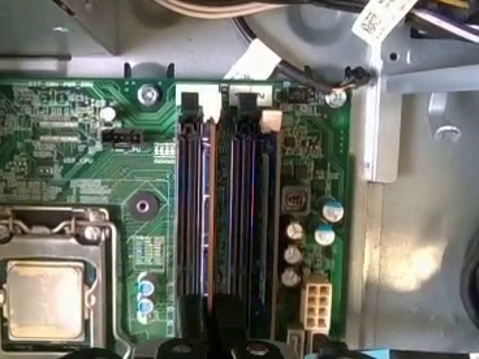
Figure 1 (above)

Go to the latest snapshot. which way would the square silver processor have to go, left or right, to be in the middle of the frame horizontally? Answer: right
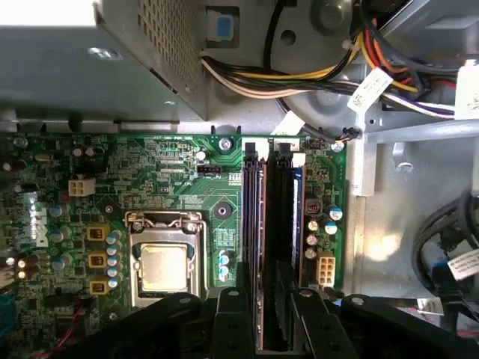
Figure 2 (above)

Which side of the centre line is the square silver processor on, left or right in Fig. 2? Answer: left
